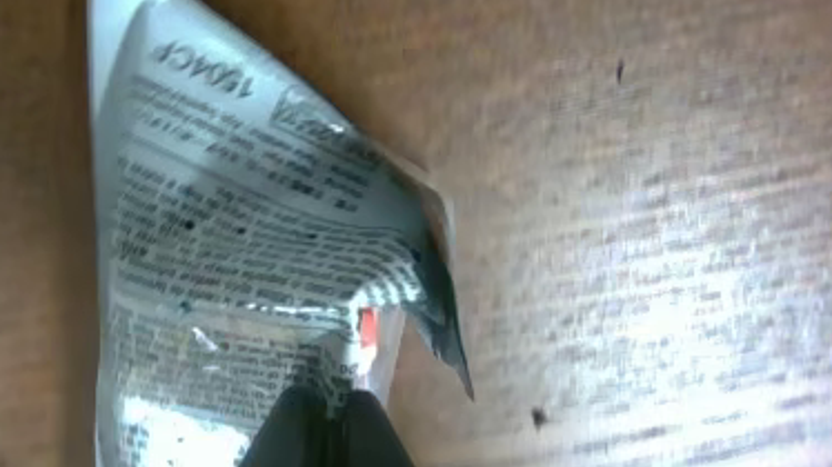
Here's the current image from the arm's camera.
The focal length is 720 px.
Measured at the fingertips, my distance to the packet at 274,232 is 0.030m.
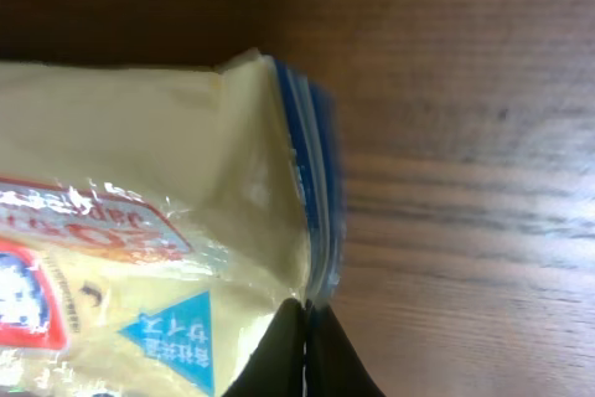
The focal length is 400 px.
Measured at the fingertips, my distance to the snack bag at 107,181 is 0.056m.
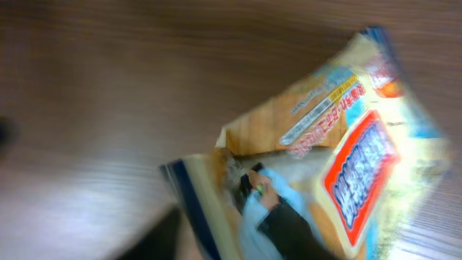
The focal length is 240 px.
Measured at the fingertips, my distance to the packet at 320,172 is 0.125m.
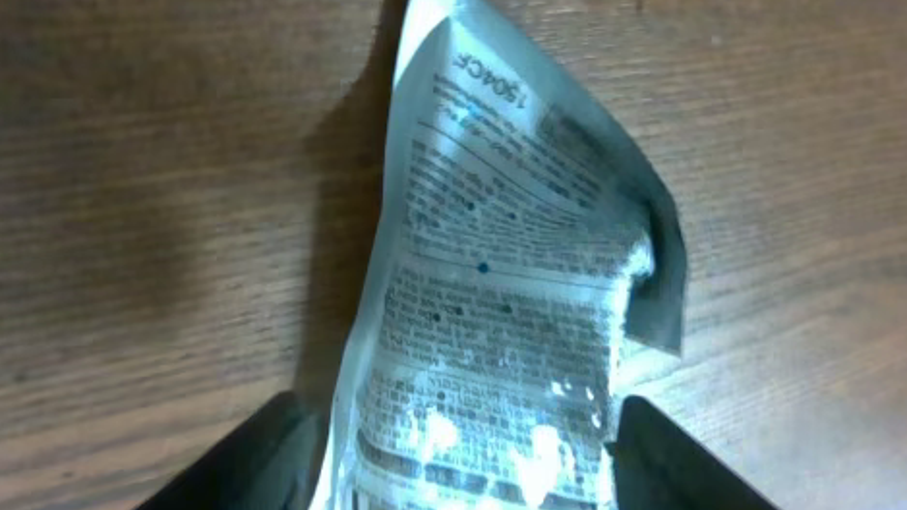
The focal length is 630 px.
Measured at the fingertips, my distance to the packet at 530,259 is 0.028m.
